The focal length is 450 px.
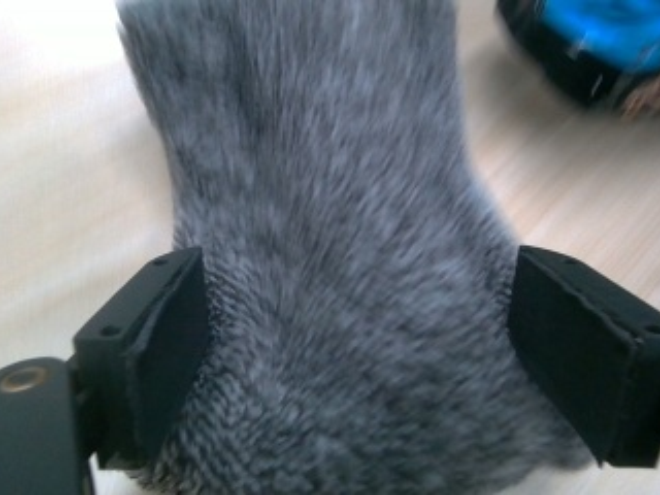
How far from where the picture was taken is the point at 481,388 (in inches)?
3.59

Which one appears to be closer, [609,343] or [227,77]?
[609,343]

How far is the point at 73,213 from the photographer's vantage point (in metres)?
0.121

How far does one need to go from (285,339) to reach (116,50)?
11.9 cm

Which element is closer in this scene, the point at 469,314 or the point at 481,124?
the point at 469,314

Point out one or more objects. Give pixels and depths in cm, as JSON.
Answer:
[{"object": "cloth", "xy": [333, 256], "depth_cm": 9.9}]

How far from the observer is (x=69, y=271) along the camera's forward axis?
114 millimetres

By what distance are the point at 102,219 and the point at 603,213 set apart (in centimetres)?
15.6

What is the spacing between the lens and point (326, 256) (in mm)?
99

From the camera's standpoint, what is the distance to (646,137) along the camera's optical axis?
0.169m

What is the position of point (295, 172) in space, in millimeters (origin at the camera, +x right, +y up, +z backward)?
(-8, 17, -103)

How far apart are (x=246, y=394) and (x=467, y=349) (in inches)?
1.82

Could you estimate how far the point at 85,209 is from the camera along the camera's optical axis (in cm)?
12.2

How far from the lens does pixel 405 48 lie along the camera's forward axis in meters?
0.117

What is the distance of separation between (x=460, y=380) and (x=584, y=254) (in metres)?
0.077

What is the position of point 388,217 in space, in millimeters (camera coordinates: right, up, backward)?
(13, 7, -103)

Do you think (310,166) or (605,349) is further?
(310,166)

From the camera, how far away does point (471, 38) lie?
0.579 feet
